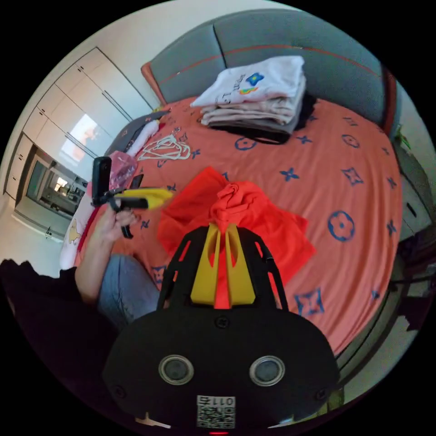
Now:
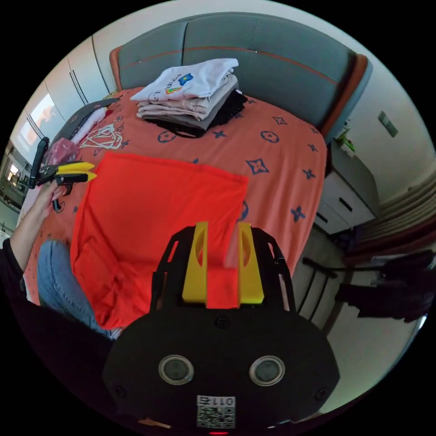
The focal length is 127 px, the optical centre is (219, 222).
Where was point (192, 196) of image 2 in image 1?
[300, 213]
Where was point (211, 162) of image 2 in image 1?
[309, 172]
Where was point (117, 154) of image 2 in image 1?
[189, 164]
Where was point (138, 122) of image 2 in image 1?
[203, 130]
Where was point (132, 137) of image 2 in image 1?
[202, 146]
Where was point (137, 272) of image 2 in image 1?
hidden
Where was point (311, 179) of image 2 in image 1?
[394, 187]
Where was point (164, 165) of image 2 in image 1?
[256, 176]
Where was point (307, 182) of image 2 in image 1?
[392, 191]
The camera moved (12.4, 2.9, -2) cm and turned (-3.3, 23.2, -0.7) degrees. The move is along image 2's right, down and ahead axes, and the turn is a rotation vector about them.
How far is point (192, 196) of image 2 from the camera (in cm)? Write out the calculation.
Match in image 1: (300, 213)
Lens distortion: too large to triangulate
Depth by eye: about 29.1 cm
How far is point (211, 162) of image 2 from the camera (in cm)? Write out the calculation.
Match in image 1: (309, 172)
Lens distortion: too large to triangulate
Depth by eye: about 32.4 cm
